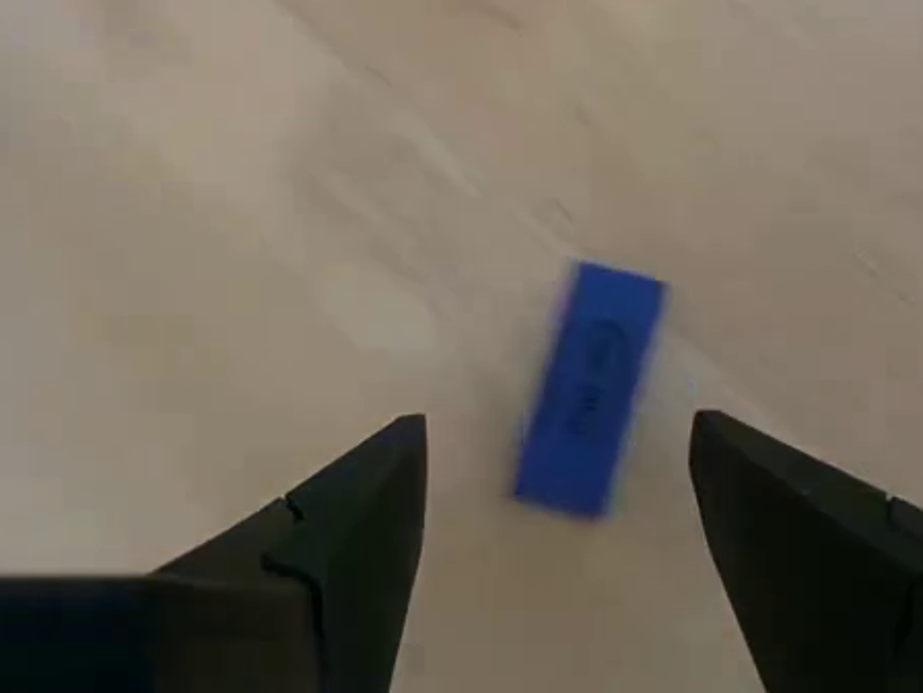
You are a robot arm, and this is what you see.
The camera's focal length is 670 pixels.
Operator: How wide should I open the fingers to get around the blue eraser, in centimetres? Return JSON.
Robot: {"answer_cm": 2.0}
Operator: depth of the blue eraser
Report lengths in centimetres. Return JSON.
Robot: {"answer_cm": 14.1}
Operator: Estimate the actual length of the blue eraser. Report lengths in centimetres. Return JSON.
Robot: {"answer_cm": 5.3}
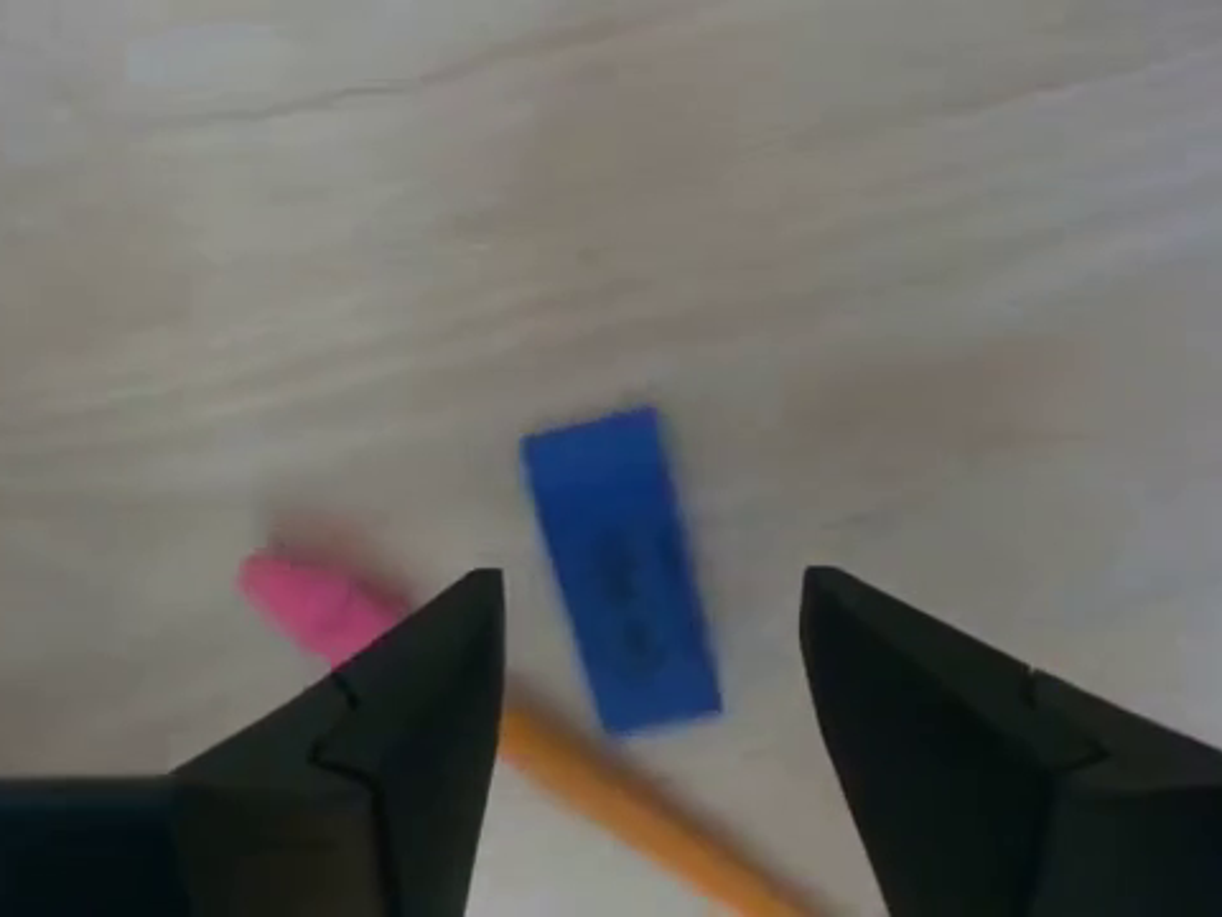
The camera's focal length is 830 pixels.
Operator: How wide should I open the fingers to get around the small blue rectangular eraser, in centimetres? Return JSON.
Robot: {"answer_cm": 2.0}
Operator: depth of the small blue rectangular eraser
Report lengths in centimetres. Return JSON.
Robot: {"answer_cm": 12.4}
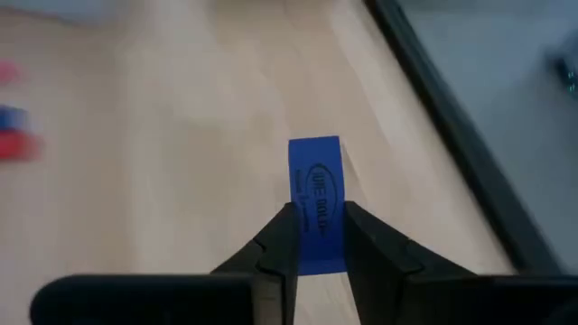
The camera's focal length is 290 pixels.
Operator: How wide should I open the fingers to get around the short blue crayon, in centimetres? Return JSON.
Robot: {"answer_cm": 1.6}
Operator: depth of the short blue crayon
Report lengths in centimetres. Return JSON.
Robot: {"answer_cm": 10.2}
